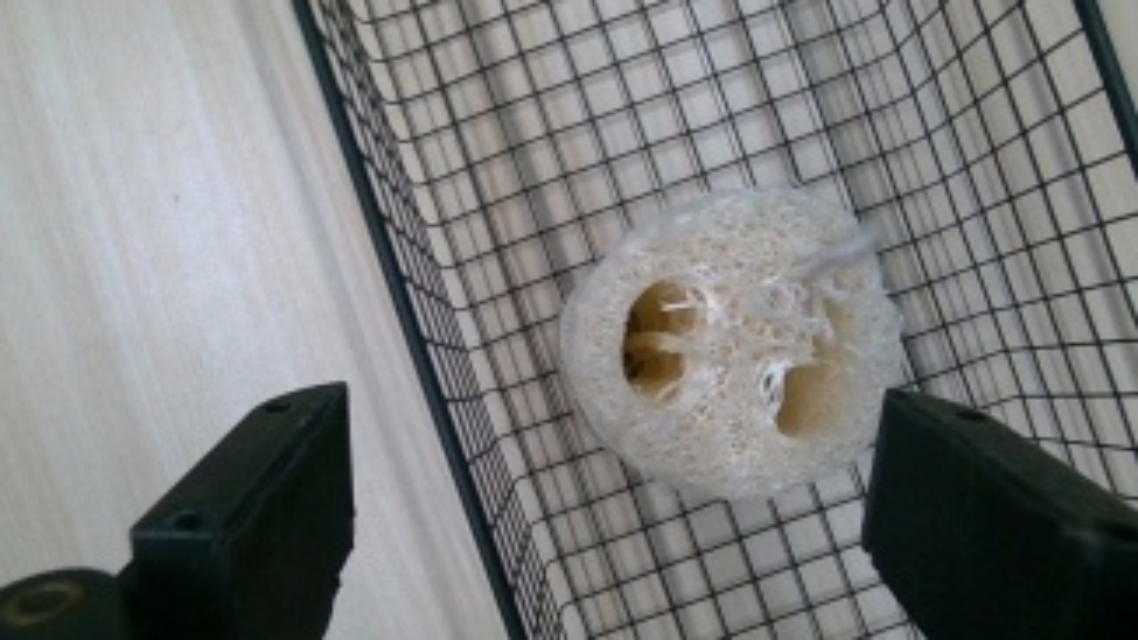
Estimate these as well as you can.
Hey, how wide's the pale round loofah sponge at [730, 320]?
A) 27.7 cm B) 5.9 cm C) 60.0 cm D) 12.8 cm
B
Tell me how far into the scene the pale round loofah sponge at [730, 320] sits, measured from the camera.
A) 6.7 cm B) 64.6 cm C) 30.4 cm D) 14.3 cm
D
